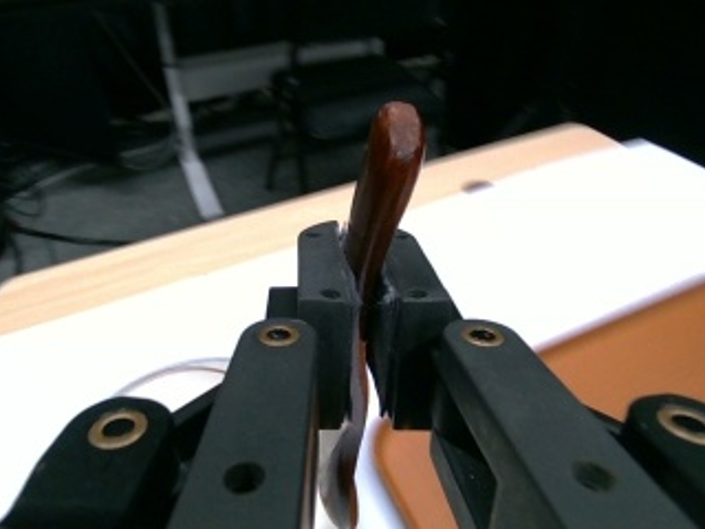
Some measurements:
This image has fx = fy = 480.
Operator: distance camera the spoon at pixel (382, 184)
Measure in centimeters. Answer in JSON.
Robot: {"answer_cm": 8.0}
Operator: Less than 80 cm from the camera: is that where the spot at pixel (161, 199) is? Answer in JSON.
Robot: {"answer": false}
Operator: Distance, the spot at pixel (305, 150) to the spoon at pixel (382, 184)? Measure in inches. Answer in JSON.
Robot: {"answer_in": 45.6}
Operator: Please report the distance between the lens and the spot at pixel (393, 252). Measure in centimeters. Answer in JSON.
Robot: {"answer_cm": 10.0}
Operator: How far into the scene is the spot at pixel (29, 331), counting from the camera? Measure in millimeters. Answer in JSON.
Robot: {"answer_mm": 386}
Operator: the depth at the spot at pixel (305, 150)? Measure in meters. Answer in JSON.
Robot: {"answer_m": 1.200}
